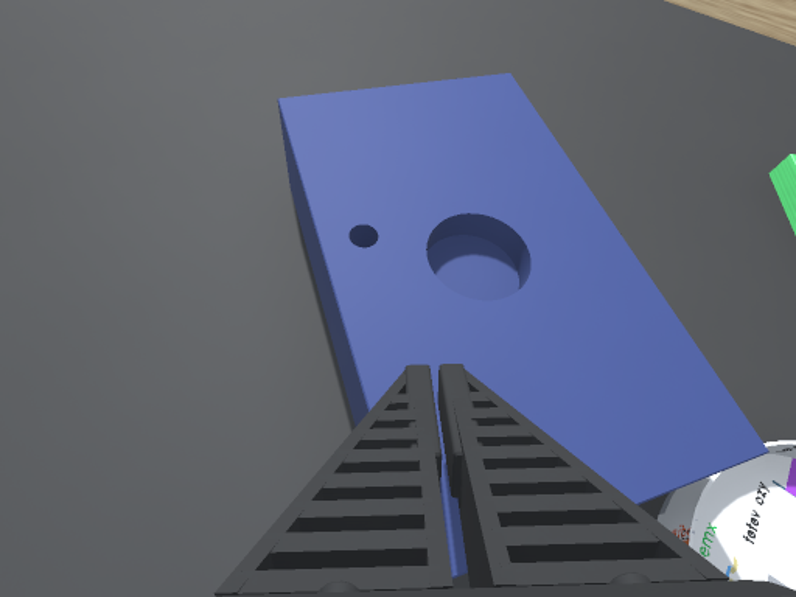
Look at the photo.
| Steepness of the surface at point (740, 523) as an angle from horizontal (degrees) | 0 degrees |
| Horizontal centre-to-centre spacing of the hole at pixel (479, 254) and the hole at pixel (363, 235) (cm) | 4.2cm |
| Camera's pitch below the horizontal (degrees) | 59 degrees |
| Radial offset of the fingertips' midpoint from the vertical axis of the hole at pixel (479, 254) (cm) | 6.1cm |
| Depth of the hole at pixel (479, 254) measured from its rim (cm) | 1.3cm |
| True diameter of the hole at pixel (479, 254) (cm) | 3.9cm |
